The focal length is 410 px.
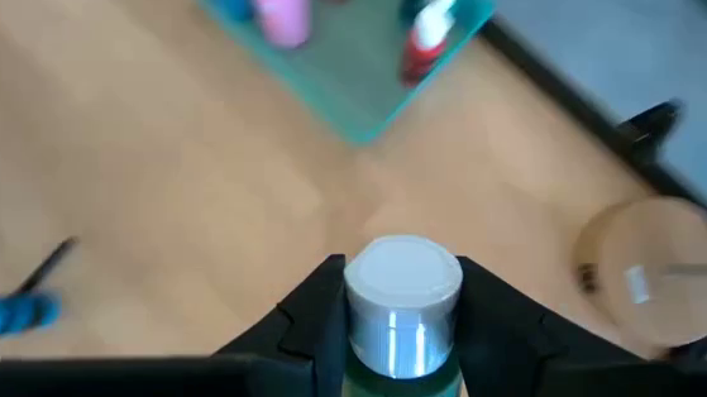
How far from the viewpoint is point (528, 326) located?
0.222 ft

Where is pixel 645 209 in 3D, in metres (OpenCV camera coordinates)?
(0.285, 0.010, 0.390)

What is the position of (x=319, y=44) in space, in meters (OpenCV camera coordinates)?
(-0.036, -0.161, 0.434)

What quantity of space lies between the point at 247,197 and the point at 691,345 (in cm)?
46.2

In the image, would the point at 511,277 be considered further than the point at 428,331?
Yes

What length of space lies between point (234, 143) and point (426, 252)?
0.351m

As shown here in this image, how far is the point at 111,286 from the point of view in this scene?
0.387 m

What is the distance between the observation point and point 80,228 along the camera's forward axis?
15.49 inches

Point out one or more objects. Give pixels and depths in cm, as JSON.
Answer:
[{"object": "green paint bottle", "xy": [401, 374], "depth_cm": 9.0}, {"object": "white cap", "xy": [401, 277], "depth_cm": 8.9}]

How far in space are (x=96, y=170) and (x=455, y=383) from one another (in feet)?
1.372

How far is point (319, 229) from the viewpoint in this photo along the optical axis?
0.404 meters

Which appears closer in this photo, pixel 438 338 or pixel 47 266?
pixel 438 338

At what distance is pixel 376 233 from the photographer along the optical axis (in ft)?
1.331

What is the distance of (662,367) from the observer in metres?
0.040

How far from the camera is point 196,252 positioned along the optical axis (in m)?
0.395

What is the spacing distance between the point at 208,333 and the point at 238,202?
0.411 ft

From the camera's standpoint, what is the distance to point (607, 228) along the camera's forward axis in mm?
389

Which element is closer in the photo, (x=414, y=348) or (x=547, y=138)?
(x=414, y=348)
